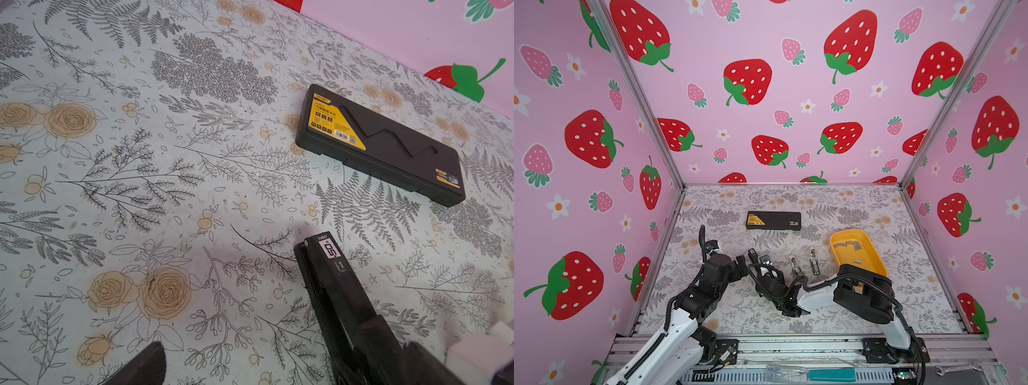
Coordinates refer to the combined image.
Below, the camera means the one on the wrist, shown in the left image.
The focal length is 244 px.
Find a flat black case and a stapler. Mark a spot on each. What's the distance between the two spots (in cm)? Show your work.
Flat black case: pixel (381, 146), depth ≈ 32.4 cm
Stapler: pixel (327, 273), depth ≈ 21.4 cm
Difference in the image plane ≈ 16.0 cm
Depth difference = 32.4 − 21.4 = 11.0 cm
Distance = √(difference in the image plane² + depth difference²) = √(16.0² + 11.0²) = 19.4 cm
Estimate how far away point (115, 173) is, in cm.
22.9
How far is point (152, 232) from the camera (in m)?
0.22
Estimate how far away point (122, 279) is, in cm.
19.9
